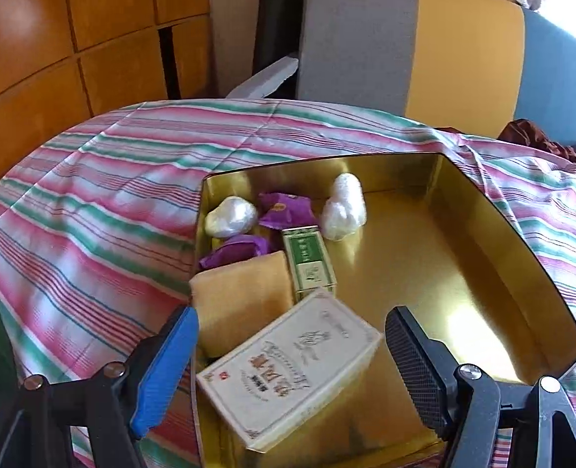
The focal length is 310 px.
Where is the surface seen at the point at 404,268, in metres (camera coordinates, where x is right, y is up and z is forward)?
(0.108, -0.033, 0.268)

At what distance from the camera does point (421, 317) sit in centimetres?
23.0

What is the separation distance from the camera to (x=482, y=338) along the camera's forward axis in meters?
0.21

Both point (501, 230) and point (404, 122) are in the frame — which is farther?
point (404, 122)

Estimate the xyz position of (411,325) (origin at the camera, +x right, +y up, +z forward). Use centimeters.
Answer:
(4.3, -3.2, 9.6)

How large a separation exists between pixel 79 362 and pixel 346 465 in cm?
22.1

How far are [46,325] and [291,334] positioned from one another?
241mm

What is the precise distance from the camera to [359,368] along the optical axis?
16.4cm

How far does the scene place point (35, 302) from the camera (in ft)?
0.73

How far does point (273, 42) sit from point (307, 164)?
0.90 meters

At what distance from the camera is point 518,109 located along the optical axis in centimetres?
72.6

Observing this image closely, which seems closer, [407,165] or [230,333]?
[230,333]

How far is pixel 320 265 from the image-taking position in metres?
0.23

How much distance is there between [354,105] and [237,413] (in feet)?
3.23

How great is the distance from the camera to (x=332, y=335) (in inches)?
6.51

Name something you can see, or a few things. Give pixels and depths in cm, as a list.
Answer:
- gold tin (481, 236): 27.3 cm
- striped cloth (94, 196): 35.9 cm
- cream box (287, 366): 15.4 cm
- green box (309, 259): 23.9 cm

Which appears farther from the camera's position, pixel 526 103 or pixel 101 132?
pixel 526 103

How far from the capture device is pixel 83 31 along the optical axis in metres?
0.56
